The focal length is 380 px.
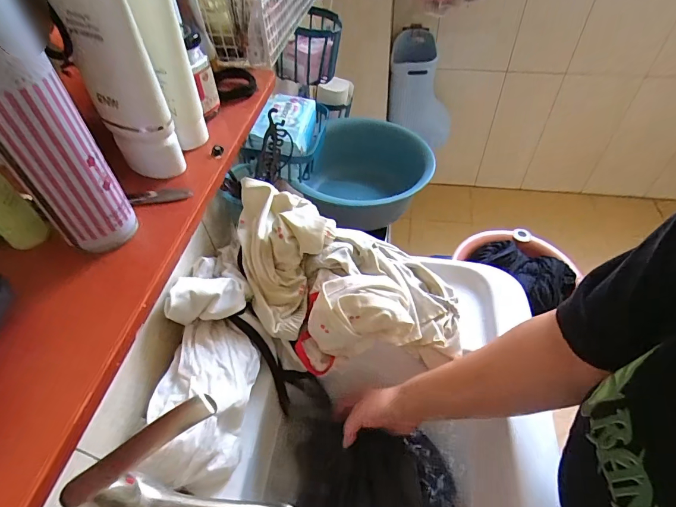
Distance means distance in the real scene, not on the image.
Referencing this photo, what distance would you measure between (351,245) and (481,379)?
0.233m

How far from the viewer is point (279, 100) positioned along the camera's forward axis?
0.685 m

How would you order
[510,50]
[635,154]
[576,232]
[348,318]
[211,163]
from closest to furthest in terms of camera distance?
[211,163] → [348,318] → [510,50] → [635,154] → [576,232]

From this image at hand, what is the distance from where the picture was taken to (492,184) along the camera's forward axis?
195.4 centimetres

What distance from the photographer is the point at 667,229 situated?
0.851 feet

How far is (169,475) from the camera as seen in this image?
0.386m

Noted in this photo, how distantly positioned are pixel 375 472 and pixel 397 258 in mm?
287

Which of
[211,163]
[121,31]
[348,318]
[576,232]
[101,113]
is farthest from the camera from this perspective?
[576,232]

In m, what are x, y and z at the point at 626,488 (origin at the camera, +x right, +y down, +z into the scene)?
(0.177, 0.144, 0.224)

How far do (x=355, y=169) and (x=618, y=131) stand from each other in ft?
4.405

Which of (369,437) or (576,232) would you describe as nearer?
(369,437)

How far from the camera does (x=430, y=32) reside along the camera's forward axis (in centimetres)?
148.6

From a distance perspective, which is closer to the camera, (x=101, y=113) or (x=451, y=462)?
(x=101, y=113)

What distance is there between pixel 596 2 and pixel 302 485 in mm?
1585

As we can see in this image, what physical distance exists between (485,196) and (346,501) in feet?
5.907

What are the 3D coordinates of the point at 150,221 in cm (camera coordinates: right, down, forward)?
(-13.7, -2.3, 28.8)

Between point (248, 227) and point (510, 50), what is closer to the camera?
point (248, 227)

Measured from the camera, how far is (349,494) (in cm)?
46.6

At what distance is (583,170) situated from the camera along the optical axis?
5.841 ft

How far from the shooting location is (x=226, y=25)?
0.439 metres

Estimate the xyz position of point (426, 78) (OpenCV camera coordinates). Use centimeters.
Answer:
(31.5, -61.8, 138.3)

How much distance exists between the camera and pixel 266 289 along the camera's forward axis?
48.5 centimetres

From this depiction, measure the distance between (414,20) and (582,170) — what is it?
1031 mm
